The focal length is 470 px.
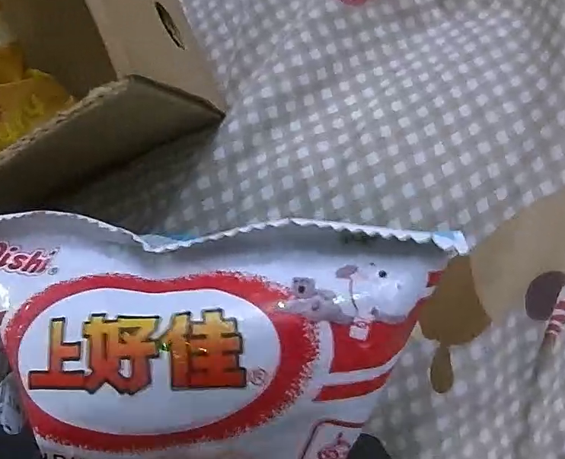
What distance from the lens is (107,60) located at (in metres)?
0.179

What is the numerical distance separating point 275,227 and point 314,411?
3.4 cm

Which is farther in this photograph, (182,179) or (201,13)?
(201,13)

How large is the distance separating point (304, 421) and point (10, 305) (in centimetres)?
6.4

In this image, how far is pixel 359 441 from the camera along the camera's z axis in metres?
0.093

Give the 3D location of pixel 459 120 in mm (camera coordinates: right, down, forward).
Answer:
(57, -34, 138)

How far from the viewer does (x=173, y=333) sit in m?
0.080

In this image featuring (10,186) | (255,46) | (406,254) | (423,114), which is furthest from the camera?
(255,46)

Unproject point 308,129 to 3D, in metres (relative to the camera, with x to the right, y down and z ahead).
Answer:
(0.009, -0.033, 0.152)

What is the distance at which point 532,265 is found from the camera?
122 millimetres

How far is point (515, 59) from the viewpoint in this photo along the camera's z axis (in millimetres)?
135

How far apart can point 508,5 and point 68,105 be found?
0.172 meters

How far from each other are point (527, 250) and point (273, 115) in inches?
3.60

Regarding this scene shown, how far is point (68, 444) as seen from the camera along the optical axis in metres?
0.078

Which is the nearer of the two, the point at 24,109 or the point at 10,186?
the point at 10,186

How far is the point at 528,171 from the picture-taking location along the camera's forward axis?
0.413ft

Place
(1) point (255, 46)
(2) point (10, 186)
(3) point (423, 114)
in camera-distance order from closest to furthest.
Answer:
1. (2) point (10, 186)
2. (3) point (423, 114)
3. (1) point (255, 46)

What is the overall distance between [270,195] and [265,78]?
4.5 cm

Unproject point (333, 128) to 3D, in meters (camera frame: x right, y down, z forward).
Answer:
(0.017, -0.033, 0.149)

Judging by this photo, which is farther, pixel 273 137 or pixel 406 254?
pixel 273 137

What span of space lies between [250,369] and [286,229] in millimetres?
26

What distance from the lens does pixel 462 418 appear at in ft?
0.394

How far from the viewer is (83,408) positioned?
0.255 ft
